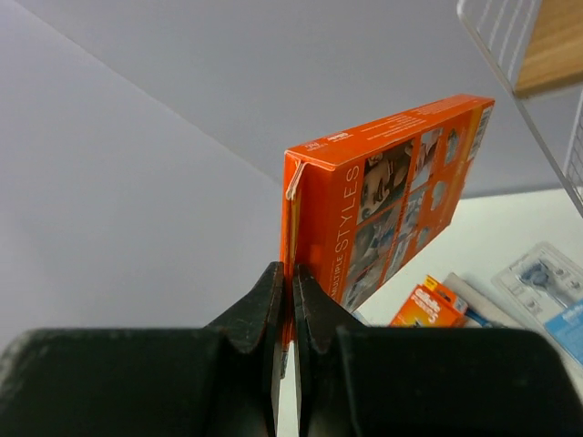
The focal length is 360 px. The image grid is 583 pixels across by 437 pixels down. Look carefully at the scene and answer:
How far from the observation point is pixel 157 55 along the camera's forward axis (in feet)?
2.287

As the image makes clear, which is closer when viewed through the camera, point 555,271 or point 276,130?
point 555,271

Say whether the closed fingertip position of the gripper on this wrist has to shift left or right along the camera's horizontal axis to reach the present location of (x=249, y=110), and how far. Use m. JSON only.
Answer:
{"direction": "left", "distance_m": 0.082}

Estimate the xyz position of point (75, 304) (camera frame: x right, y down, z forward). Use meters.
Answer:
(-0.439, 0.179, 0.728)

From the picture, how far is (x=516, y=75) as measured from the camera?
225 millimetres

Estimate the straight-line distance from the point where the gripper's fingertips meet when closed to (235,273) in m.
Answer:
0.813

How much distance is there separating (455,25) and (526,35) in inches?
8.58

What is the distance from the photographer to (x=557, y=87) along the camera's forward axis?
206mm

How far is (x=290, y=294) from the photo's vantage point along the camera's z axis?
127mm

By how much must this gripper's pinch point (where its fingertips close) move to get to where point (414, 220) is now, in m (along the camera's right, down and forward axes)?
(0.069, -0.017, 0.041)

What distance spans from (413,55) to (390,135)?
403 millimetres

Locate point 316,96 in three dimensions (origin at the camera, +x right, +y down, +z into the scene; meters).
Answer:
(0.048, -0.214, 0.633)

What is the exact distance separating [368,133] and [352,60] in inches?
17.17

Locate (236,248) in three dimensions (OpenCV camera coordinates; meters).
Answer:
(-0.140, 0.081, 0.946)

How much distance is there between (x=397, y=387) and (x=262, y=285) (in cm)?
8.3

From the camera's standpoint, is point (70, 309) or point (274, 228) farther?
point (274, 228)

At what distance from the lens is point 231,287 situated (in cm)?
93.3

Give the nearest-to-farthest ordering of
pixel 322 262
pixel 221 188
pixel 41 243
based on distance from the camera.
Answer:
1. pixel 322 262
2. pixel 41 243
3. pixel 221 188

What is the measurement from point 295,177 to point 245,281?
86.9 centimetres

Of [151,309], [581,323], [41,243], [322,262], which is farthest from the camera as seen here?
[151,309]

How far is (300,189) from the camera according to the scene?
0.120 m

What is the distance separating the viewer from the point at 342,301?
0.535 ft

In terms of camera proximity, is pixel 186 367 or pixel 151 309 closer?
pixel 186 367

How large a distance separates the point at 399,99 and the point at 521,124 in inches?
6.98

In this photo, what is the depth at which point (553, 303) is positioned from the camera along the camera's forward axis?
1.680ft

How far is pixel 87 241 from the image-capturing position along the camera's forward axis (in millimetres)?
747

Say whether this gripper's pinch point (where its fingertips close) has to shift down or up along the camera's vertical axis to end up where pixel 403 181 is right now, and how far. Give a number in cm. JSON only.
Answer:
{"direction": "up", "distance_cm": 3.4}
